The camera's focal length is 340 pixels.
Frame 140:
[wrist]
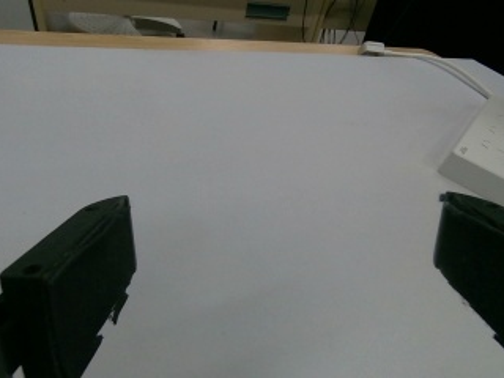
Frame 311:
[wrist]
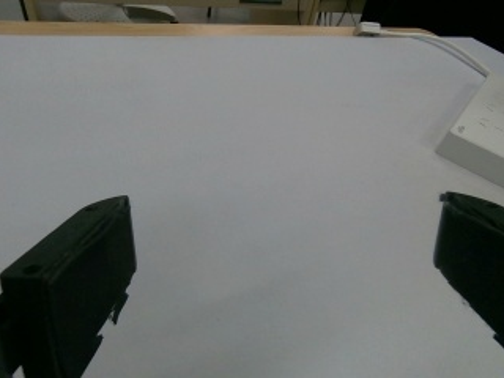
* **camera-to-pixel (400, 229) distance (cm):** 22.8
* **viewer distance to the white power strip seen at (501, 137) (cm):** 30.0
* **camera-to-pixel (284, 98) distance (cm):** 33.2
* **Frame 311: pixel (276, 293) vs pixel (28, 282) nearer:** pixel (28, 282)
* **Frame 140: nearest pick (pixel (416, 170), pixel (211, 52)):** pixel (416, 170)
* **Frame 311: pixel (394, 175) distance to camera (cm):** 27.2
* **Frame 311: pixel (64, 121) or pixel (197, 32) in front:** pixel (64, 121)
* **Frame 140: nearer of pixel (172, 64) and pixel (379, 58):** pixel (172, 64)
